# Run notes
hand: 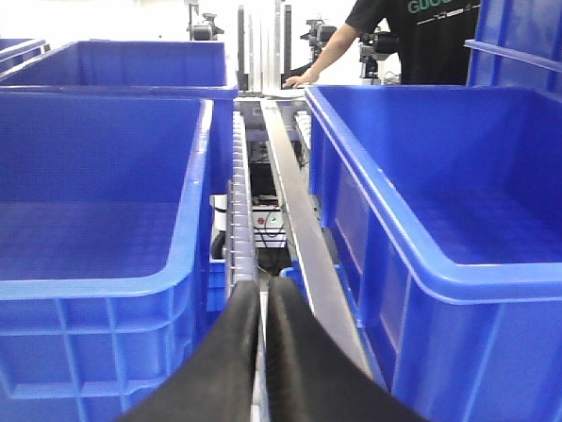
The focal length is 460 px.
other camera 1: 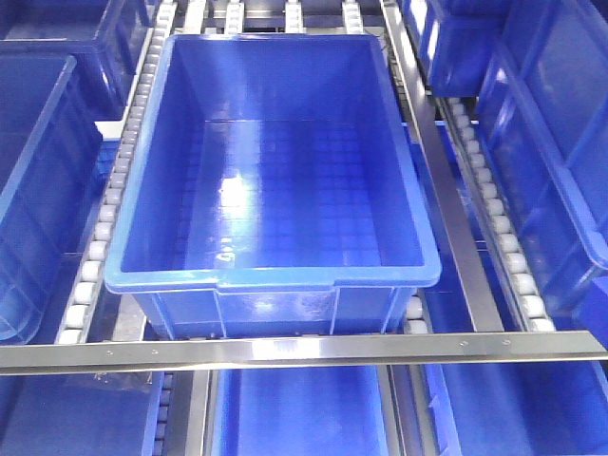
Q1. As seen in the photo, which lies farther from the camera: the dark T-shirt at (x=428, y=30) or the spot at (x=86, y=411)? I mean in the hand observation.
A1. dark T-shirt at (x=428, y=30)

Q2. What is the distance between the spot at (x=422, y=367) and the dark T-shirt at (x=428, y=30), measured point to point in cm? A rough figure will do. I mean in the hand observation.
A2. 158

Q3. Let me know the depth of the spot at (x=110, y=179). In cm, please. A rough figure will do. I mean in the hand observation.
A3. 66

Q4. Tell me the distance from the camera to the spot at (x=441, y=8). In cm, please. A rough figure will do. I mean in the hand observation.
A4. 160

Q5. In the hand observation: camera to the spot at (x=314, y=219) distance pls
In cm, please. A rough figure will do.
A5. 62

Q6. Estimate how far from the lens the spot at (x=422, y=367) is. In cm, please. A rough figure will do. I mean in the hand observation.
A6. 31

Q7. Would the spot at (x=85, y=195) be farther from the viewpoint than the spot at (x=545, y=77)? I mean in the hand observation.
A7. No.

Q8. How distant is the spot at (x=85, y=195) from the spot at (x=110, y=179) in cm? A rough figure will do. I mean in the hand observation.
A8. 5

